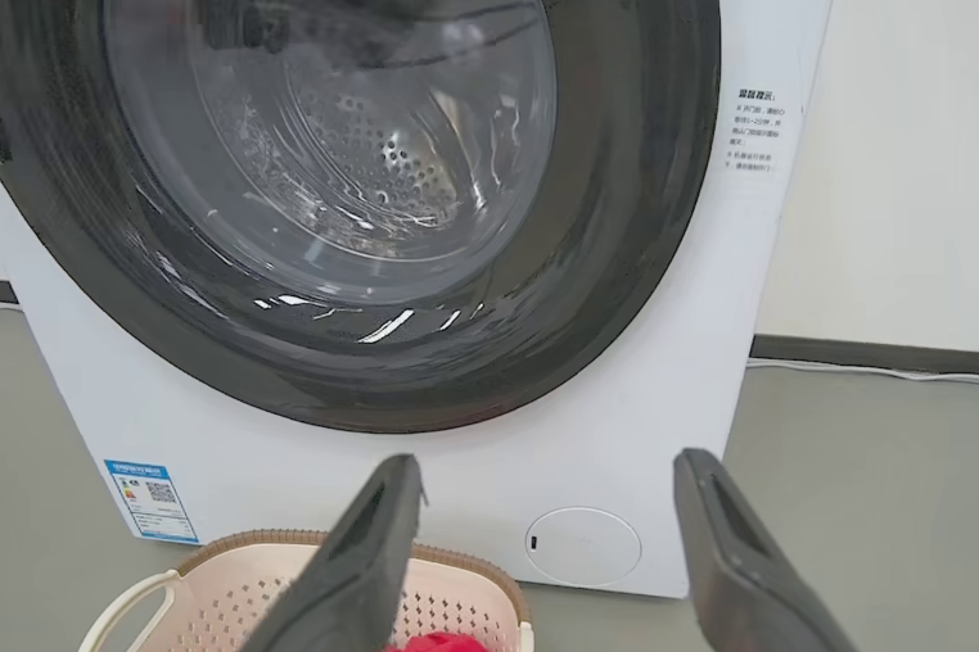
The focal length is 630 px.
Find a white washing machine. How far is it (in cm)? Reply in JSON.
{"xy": [386, 134], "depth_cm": 47.2}
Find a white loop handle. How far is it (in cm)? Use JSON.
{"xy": [168, 576], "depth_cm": 50.6}
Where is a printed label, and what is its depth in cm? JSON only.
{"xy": [140, 480], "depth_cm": 66.4}
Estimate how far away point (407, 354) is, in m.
0.51
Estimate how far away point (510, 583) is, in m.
0.49
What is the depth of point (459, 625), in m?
0.55
